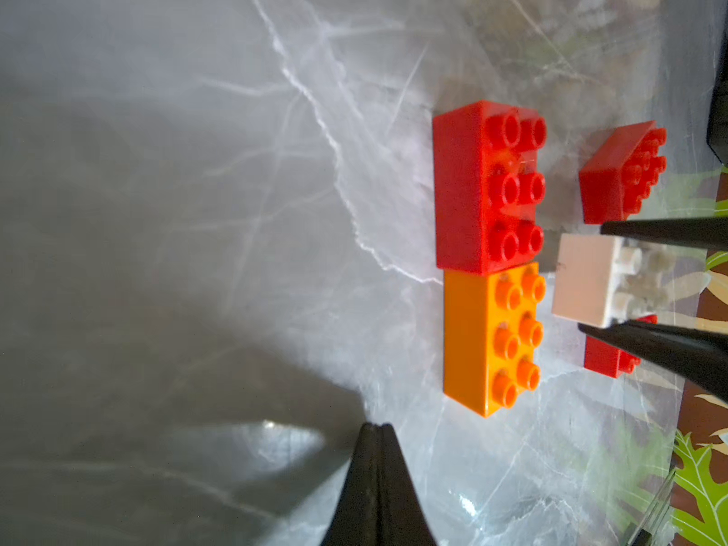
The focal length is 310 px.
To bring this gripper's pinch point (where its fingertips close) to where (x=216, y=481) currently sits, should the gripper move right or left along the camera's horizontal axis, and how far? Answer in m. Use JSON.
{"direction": "left", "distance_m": 0.039}

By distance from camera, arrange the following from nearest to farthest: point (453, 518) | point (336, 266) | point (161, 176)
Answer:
point (161, 176) → point (336, 266) → point (453, 518)

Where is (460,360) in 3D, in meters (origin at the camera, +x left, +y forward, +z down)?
(-0.035, 0.111, 0.030)

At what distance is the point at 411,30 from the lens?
0.091 m

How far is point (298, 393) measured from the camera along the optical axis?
85 mm

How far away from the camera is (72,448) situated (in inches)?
2.34

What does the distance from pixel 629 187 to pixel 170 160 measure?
0.210m

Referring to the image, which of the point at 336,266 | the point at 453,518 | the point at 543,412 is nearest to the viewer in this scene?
the point at 336,266

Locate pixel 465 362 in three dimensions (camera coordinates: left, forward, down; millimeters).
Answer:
(-37, 109, 30)

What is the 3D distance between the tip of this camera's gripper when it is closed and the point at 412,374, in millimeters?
25

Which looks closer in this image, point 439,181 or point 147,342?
point 147,342

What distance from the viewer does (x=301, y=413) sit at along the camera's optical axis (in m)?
0.086

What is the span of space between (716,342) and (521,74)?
4.82 inches

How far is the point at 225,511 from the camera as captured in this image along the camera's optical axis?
7.7 cm

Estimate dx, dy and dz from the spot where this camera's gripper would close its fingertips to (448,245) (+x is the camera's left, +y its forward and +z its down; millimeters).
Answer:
(-25, 8, -58)

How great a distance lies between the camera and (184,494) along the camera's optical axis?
7.1 cm

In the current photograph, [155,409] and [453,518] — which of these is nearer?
[155,409]

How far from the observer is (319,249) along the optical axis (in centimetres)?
8.3

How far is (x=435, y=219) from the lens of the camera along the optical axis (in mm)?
107

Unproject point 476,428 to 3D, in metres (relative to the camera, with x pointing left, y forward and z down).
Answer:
(-0.051, 0.138, 0.066)

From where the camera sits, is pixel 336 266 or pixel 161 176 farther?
pixel 336 266

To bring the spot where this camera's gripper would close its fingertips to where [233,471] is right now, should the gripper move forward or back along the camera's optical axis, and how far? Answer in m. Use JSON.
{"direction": "back", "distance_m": 0.019}

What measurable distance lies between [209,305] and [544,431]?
0.654 ft

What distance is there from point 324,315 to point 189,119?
0.172 feet

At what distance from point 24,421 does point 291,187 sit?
0.208ft

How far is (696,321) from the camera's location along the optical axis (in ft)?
1.649

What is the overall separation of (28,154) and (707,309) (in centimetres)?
77.5
